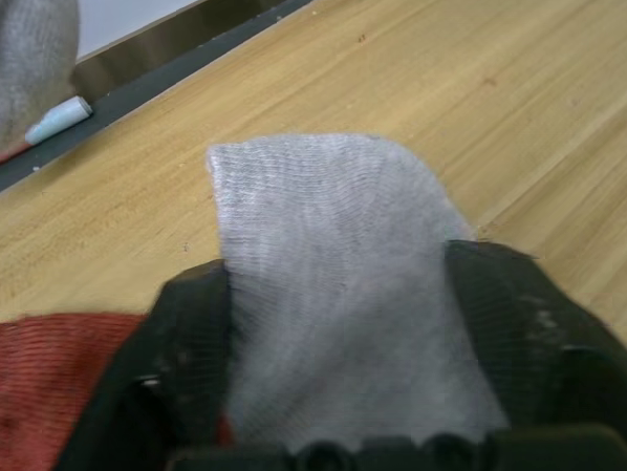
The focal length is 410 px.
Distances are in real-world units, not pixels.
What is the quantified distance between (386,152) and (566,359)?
7.8cm

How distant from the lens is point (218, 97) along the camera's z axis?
0.155 meters

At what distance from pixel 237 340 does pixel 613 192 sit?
11.7 centimetres

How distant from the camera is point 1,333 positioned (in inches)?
3.87

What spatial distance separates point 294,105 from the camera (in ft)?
0.492

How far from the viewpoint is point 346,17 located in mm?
174

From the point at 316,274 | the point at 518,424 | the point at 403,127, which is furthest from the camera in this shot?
the point at 403,127

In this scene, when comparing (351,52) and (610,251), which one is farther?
(351,52)

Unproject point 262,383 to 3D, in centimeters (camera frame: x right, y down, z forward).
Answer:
(-1.1, 3.1, 8.6)

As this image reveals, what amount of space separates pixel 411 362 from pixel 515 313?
0.027 meters

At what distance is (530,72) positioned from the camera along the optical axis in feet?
0.479

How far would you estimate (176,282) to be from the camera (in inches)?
3.24

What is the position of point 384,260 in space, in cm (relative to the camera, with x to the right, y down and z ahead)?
(1.8, 0.6, 10.3)

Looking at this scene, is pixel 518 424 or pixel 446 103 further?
pixel 446 103

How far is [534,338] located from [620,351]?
0.012 metres

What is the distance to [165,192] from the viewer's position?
0.133 meters

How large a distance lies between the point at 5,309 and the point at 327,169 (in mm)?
101

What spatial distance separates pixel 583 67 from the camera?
0.146m

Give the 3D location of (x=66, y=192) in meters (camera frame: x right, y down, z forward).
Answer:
(-0.082, -0.014, 0.135)

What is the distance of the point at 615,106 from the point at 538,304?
0.355 feet

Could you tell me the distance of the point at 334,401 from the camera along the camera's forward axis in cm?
8.6

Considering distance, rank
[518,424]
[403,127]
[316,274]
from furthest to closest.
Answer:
[403,127] → [316,274] → [518,424]
